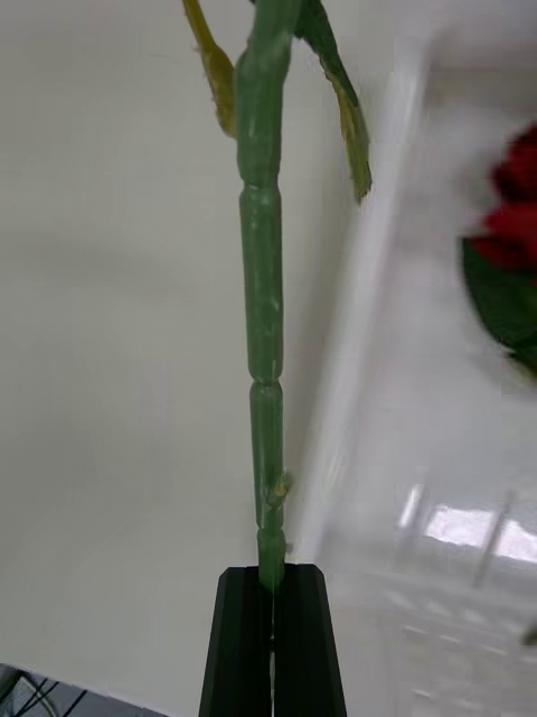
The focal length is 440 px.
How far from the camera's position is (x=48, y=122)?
0.25 meters

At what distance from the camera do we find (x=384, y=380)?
10.04 inches

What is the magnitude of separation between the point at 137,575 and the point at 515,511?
0.877ft

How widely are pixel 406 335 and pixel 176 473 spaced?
17.6 cm

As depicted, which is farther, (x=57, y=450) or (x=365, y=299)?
(x=57, y=450)

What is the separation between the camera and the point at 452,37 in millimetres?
206

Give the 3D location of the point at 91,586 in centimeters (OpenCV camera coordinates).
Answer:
(-13.6, 17.9, 34.5)

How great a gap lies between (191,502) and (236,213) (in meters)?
0.19

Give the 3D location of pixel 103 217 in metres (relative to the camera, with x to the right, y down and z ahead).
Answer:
(-0.095, -0.085, 0.261)

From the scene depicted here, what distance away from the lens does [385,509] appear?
0.28 meters

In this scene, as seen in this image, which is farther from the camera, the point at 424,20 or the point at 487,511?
the point at 487,511

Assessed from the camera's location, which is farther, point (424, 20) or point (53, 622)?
point (53, 622)

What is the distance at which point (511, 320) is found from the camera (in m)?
0.23

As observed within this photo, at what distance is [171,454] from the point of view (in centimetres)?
29.8

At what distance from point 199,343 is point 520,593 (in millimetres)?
255

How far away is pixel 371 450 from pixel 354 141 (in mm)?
173

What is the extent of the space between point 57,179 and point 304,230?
5.92 inches

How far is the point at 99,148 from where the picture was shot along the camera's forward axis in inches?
9.83

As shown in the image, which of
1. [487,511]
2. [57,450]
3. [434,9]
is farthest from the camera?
[57,450]

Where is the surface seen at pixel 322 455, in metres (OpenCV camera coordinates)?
(0.038, 0.060, 0.278)

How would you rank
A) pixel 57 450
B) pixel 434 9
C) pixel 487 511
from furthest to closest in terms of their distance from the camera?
pixel 57 450
pixel 487 511
pixel 434 9

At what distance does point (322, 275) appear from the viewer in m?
0.25

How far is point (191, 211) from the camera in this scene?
25.0 centimetres
